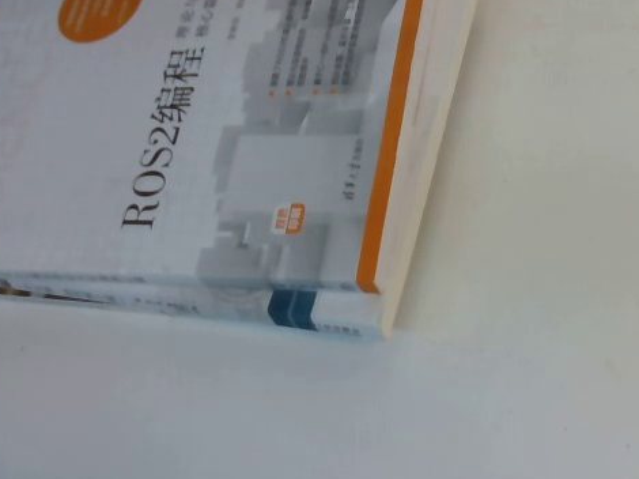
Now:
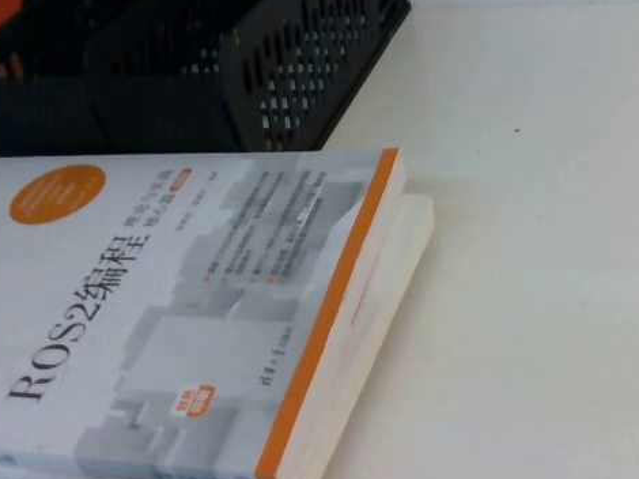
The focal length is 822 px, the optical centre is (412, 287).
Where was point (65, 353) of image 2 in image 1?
[161, 179]
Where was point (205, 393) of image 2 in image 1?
[298, 211]
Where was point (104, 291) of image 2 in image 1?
[178, 113]
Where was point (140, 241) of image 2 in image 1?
[197, 54]
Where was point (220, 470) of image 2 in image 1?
[326, 279]
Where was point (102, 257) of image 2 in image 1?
[166, 75]
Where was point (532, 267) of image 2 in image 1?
[578, 36]
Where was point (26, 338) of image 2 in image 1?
[120, 167]
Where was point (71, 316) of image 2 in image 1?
[155, 141]
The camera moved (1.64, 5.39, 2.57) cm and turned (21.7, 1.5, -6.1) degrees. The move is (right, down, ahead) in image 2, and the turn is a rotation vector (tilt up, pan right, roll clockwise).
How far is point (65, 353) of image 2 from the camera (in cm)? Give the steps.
Match in image 1: (161, 179)
Lens distortion: small
With the camera's turn undone = (161, 179) rotated by (-21.7, -1.5, 6.1) degrees = (129, 467)
Parallax in y = 467 - 353 = 114 px
Pixels from centre = 467 - 287 = 180 px
Depth = (focal length * move down - pixels from centre * move ahead) / parallax = (822 * 5.39 - 180 * 2.57) / 114 = (4430.58 - 462.6) / 114 = 3967.98 / 114 = 34.8 cm
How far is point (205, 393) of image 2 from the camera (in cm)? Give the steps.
Match in image 1: (298, 211)
Lens distortion: small
With the camera's turn undone = (298, 211) rotated by (-21.7, -1.5, 6.1) degrees = (263, 515)
Parallax in y = 515 - 393 = 122 px
Pixels from centre = 515 - 287 = 228 px
Depth = (focal length * move down - pixels from centre * move ahead) / parallax = (822 * 5.39 - 228 * 2.57) / 122 = (4430.58 - 585.96) / 122 = 3844.62 / 122 = 31.5 cm
